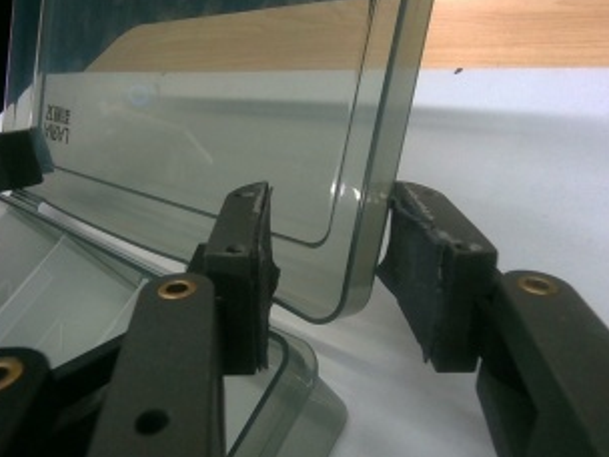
A string stretched from the spot at pixel (423, 83) to the spot at pixel (501, 197) would measure 6.8 centimeters.
The photo places the spot at pixel (345, 407) at a depth of 11.3 centimeters.
distance from the spot at pixel (529, 73) to the spot at pixel (477, 75) is roughly 1.8 centimeters
By my estimate, the spot at pixel (589, 195) is 12.2 centimeters from the camera.
Compared with the spot at pixel (379, 377), the spot at pixel (529, 73) is farther from the lens by 4.0 centimeters.
The estimated depth of the spot at pixel (501, 197) from the camera is 13.3 centimeters.
The spot at pixel (477, 75) sits 16.7 centimeters from the camera.
